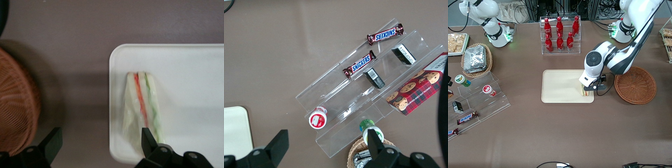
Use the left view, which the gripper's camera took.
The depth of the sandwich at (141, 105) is 25.6 cm.
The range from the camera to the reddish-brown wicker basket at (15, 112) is 33.6 cm.
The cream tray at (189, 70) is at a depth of 26.0 cm.
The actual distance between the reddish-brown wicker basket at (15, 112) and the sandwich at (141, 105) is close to 30.8 cm.
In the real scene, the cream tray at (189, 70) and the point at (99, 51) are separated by 18.1 cm, point to point.
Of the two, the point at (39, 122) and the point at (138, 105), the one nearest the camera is the point at (138, 105).
